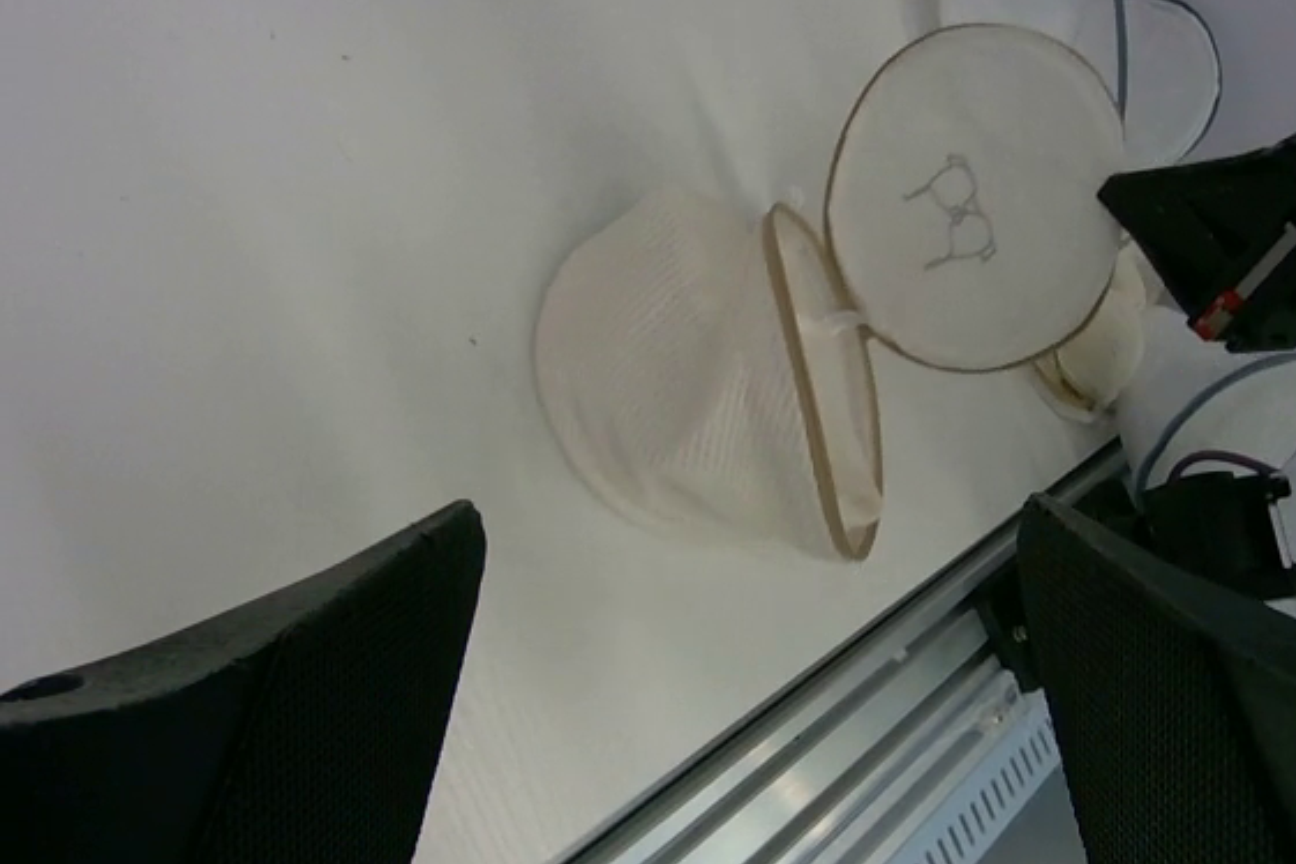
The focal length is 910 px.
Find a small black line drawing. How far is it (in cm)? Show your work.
Location: (952, 188)
Edges: (936, 171), (962, 260)
Size in pixels = √((962 - 936)² + (260 - 171)²) = 93 px
Real size ≈ 3.9 cm
Distance from the camera = focal length × real size / size in pixels = 910 × 3.9 / 93 = 38.2 cm
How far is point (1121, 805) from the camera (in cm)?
10.6
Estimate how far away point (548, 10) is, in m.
0.469
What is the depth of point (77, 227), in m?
0.311
